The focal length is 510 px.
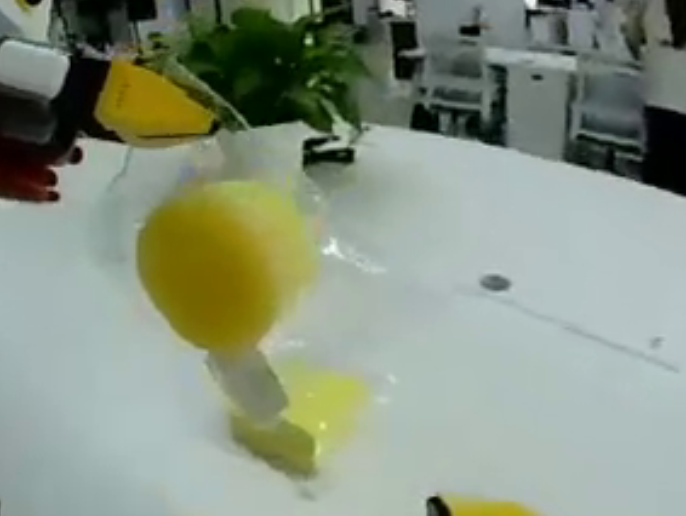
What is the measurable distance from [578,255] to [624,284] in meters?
0.090

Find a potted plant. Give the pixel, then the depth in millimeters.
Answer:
[270, 71], 759 millimeters

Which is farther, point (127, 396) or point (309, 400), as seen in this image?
point (127, 396)

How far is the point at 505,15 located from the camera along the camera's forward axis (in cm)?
480.3

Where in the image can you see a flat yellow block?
[301,417]

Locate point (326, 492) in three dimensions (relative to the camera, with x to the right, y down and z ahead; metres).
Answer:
(-0.006, 0.171, 0.349)

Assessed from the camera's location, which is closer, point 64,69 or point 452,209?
point 64,69

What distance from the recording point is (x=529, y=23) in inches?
195.13

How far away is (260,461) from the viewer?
0.375 m

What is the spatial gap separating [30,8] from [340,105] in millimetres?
673

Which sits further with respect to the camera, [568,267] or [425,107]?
[425,107]

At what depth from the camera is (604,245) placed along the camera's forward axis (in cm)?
70.5

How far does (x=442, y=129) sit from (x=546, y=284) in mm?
3072

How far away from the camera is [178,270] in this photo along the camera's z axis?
218 mm

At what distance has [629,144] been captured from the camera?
8.654 feet

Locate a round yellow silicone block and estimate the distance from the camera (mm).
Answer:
[224,258], 211 mm

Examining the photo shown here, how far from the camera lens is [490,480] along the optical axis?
35.6cm

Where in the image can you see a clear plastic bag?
(282, 228)

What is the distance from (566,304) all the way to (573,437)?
0.215m

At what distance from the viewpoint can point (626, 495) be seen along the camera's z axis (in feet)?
1.083

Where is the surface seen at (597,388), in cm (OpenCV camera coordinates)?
(25.3, 11.8, 44.2)
